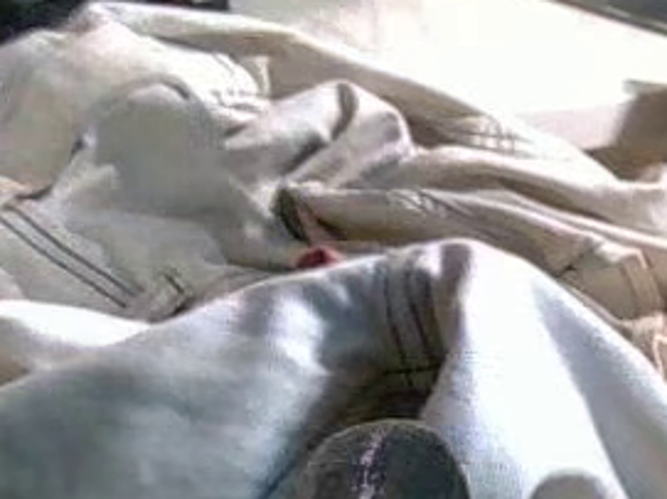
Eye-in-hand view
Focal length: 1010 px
Q: how far between the surface at (658, 87) and the surface at (267, 57)
A: 16.9 in
Q: So how far away from us is the surface at (225, 308) in this picture?
A: 8.4 in
Q: What's the depth to the surface at (390, 224)?
A: 15.3 in
Q: How far apart are the surface at (599, 301) and the surface at (390, 224) in real space, point to point?
A: 3.9 in
